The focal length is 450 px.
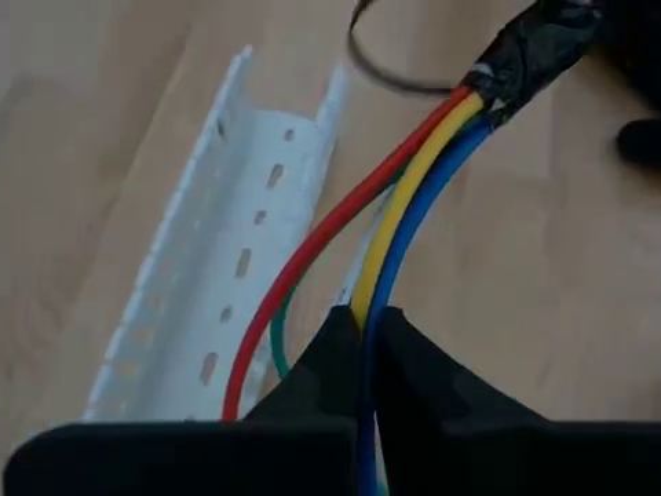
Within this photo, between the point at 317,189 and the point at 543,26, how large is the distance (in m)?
0.147

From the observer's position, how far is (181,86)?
256mm

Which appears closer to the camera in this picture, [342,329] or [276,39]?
[342,329]

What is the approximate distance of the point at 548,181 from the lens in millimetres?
246

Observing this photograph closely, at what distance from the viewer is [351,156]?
0.807ft

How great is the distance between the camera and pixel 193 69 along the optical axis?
261mm

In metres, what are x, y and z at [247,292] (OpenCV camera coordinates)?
(-0.040, 0.022, 0.215)

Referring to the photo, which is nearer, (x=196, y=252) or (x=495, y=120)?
(x=495, y=120)

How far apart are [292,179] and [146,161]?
8.0cm

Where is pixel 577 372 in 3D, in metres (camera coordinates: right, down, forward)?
(0.116, 0.059, 0.211)

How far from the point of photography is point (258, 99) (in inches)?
10.01

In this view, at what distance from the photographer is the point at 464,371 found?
0.241 ft

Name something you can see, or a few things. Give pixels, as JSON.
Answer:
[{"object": "cables", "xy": [390, 221]}]

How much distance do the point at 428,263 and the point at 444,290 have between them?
15mm

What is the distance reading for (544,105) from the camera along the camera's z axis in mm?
263

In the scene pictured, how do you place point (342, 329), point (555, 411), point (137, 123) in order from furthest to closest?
point (137, 123) → point (555, 411) → point (342, 329)

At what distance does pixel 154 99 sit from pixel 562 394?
262 millimetres

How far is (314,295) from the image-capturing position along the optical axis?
21.8 cm
